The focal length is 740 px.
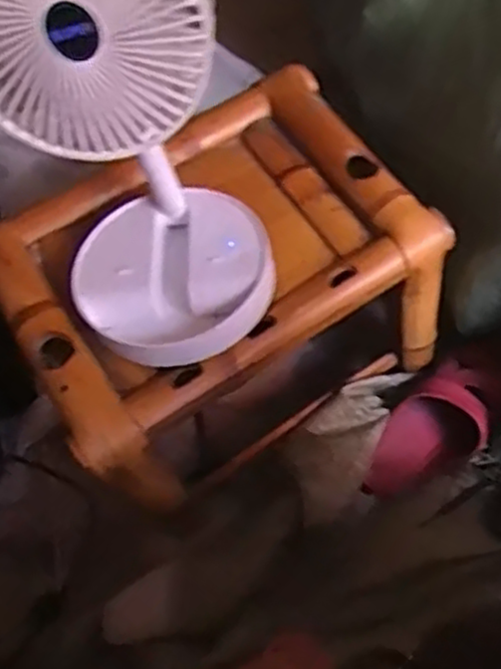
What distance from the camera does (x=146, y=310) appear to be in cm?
64.3

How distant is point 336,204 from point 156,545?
14.94 inches

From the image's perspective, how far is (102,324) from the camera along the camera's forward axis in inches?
25.50

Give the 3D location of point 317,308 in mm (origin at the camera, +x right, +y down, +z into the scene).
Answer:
(57, -22, 635)

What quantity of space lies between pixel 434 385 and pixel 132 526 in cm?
34.8

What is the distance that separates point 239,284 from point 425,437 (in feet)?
0.985

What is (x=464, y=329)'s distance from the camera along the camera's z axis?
739mm

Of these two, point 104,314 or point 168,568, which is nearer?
point 104,314

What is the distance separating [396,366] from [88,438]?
36.6cm

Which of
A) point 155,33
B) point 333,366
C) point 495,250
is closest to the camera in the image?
point 155,33

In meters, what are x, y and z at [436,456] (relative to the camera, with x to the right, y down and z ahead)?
(0.202, 0.132, 0.784)

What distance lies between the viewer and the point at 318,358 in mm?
889

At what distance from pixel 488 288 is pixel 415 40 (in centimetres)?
28.3

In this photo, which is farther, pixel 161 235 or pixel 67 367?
pixel 161 235

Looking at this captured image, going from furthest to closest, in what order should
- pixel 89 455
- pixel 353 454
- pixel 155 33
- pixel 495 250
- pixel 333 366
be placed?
pixel 333 366, pixel 353 454, pixel 495 250, pixel 89 455, pixel 155 33

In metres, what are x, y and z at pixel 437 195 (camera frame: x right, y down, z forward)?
(0.192, -0.142, 0.760)

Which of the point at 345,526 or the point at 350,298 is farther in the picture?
the point at 345,526

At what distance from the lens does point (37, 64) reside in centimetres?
51.3

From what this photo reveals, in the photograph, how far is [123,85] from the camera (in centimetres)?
50.3

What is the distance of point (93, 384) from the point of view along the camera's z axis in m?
0.612

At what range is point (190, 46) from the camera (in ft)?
1.646

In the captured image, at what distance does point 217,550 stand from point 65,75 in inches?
17.43

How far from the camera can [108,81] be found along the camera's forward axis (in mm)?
499
